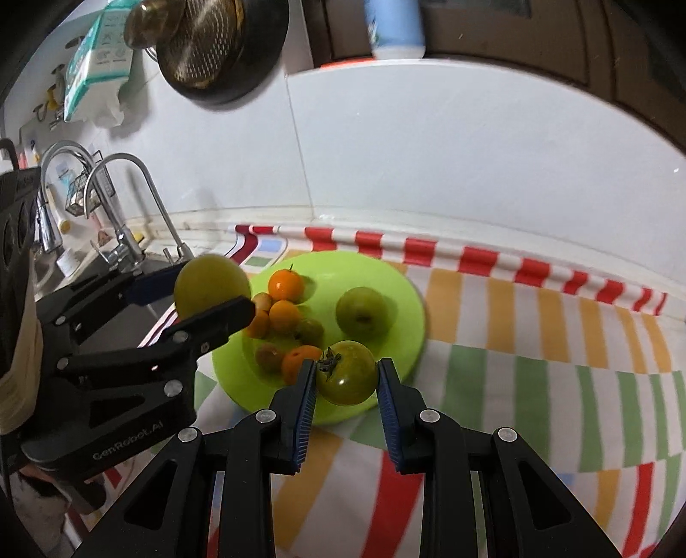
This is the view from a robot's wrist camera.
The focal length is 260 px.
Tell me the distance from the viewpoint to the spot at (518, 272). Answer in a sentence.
The spot at (518, 272) lies at roughly 0.275 m from the camera.
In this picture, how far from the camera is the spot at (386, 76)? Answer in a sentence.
The camera depth at the spot at (386, 76) is 0.198 m.
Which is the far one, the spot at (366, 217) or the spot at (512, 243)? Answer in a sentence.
Out of the spot at (366, 217) and the spot at (512, 243), the one further from the camera is the spot at (366, 217).
